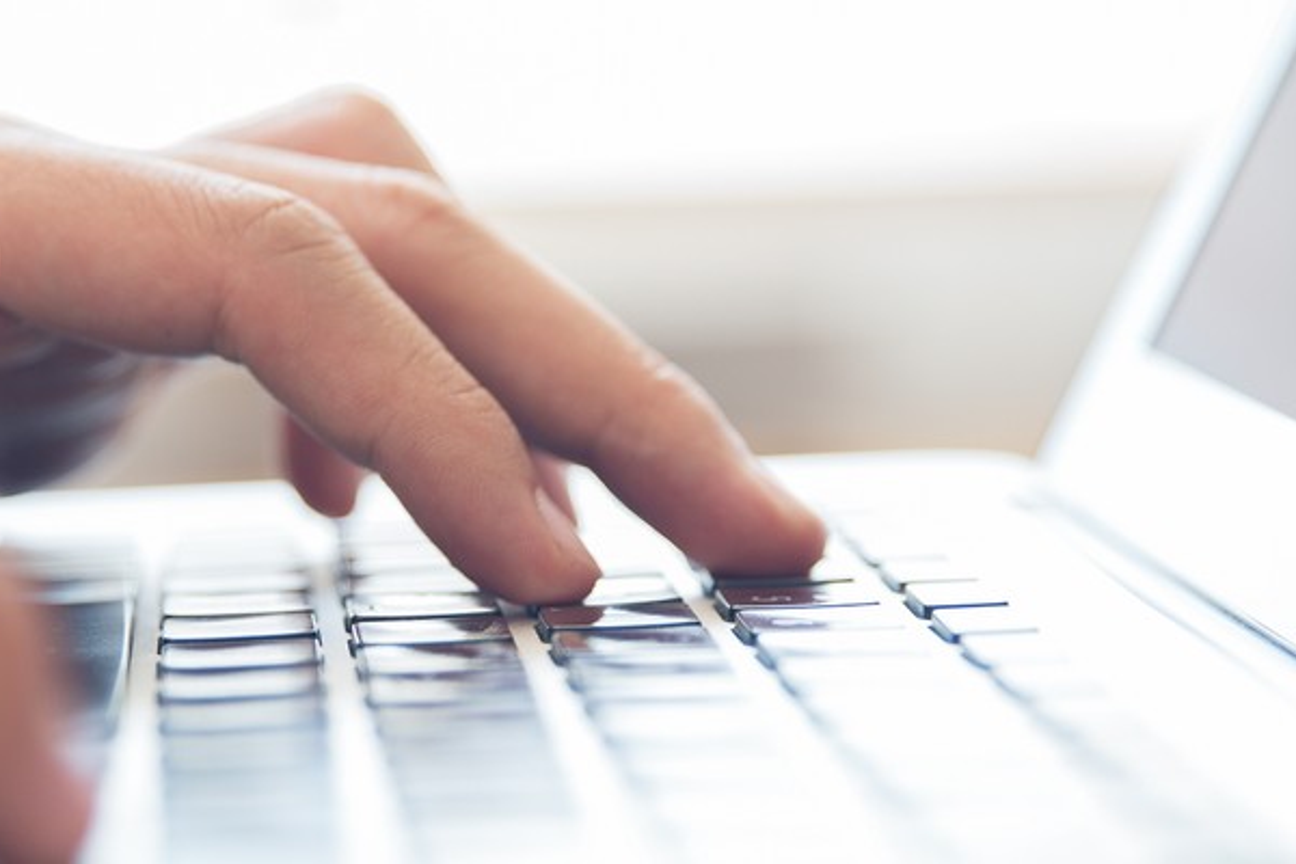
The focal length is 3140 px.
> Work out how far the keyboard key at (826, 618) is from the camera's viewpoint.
Around 11.4 inches
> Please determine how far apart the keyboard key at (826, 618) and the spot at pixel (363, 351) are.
Around 2.4 inches
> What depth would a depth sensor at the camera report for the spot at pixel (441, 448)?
Around 12.4 inches
